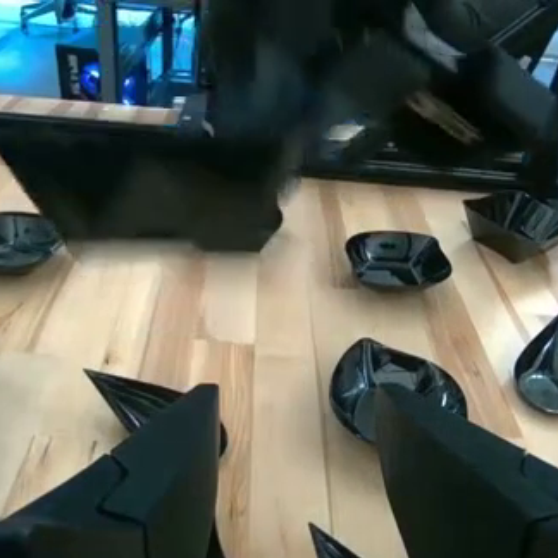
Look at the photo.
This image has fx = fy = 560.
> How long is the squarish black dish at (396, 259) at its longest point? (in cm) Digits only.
8.6
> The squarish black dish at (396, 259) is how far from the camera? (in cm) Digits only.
47.8
